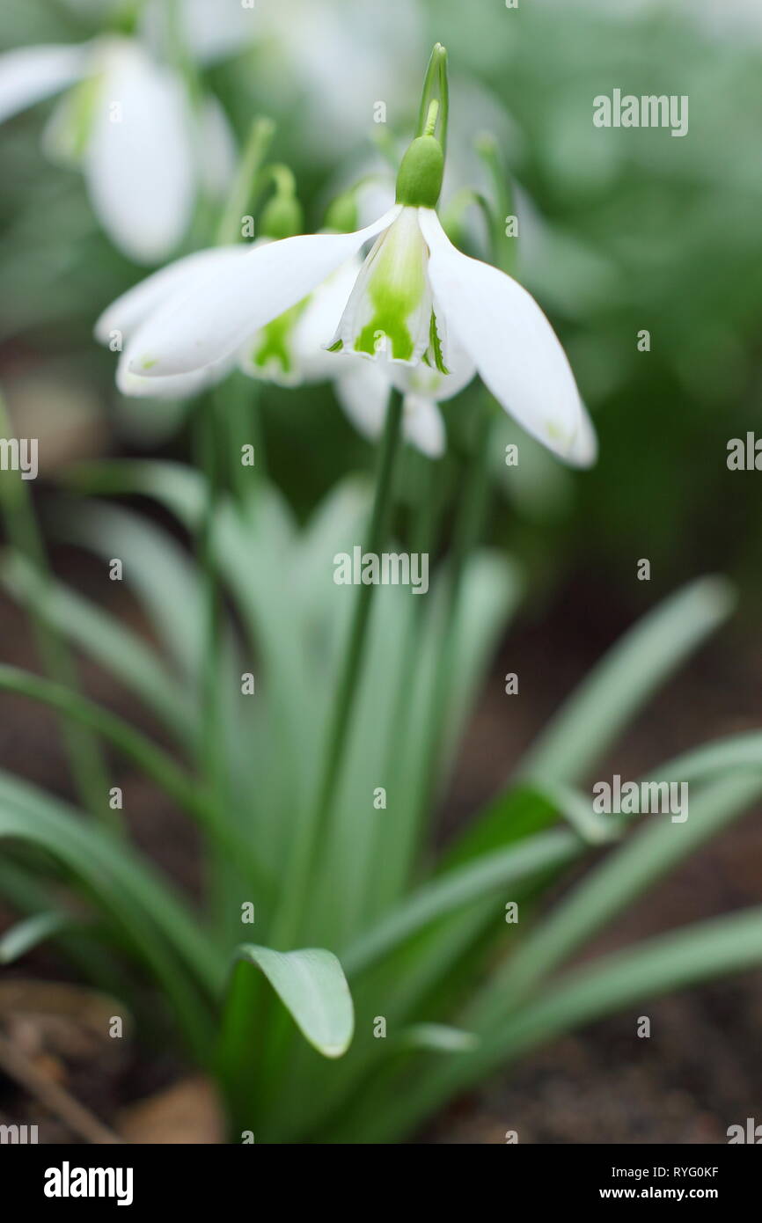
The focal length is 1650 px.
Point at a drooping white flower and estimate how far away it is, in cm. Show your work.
Position in the image: (383, 304)
Opposite edges: (166, 297), (552, 330)
Size in the image = √((552 − 166)² + (330 − 297)²) = 387 px
True size ≈ 2.5 cm
Depth = focal length × true size ÷ size in the image = 1650 × 2.5 ÷ 387 = 10.7 cm
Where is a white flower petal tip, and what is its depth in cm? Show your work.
Position in the image: (240, 300)
Opposite edges: (130, 366), (397, 207)
Size in the image = √((397 − 130)² + (366 − 207)²) = 311 px
True size ≈ 2.0 cm
Depth = focal length × true size ÷ size in the image = 1650 × 2.0 ÷ 311 = 10.6 cm
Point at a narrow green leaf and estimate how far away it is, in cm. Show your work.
Position in the image: (460, 893)
Opposite edges: (342, 956), (573, 831)
Size in the image = √((573 − 342)² + (956 − 831)²) = 263 px
True size ≈ 2.1 cm
Depth = focal length × true size ÷ size in the image = 1650 × 2.1 ÷ 263 = 13.2 cm
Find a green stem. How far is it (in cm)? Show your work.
Position in the image: (212, 637)
Opposite edges: (204, 399), (219, 912)
Size in the image = √((219 − 204)² + (912 − 399)²) = 513 px
True size ≈ 4.7 cm
Depth = focal length × true size ÷ size in the image = 1650 × 4.7 ÷ 513 = 15.1 cm
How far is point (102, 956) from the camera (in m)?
0.156
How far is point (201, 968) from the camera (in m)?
0.147
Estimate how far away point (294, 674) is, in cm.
16.2
